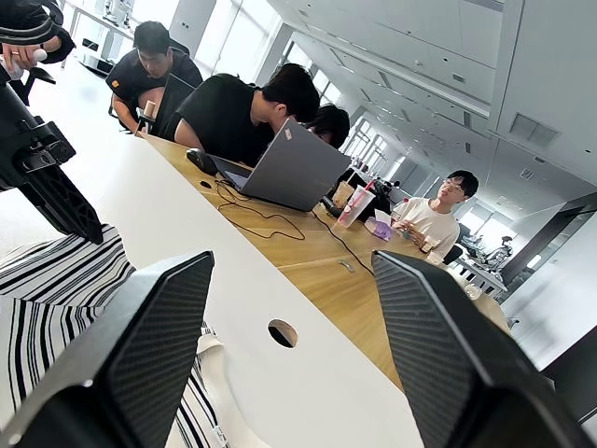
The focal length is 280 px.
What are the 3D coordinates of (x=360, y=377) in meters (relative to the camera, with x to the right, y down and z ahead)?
(0.090, 0.192, 0.400)

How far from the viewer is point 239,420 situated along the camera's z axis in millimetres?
253

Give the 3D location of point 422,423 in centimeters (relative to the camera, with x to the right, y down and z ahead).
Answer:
(3.2, 4.6, 7.2)

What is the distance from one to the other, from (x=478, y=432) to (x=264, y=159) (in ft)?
2.339

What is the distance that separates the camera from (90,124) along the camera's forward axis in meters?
0.629

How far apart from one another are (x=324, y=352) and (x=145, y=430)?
1.206 ft

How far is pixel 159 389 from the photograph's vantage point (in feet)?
0.226

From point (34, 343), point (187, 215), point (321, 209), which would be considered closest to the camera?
point (34, 343)

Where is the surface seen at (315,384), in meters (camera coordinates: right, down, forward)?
(0.024, 0.174, 0.346)

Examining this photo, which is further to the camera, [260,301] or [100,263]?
[260,301]

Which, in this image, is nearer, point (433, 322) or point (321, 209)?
point (433, 322)

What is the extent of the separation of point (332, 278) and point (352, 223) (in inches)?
24.88

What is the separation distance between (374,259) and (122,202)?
46.1 cm

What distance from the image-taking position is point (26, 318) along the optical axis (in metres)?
0.226

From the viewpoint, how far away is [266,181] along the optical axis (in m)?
0.777

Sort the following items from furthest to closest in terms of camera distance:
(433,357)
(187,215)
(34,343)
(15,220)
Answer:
(187,215)
(15,220)
(34,343)
(433,357)

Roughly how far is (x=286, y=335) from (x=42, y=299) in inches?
10.48

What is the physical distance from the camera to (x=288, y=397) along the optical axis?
30.9cm

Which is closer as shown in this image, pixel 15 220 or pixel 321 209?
pixel 15 220

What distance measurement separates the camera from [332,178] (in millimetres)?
924

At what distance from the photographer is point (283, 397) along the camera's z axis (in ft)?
1.002

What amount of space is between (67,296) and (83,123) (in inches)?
21.24

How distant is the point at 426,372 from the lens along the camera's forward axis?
0.069m
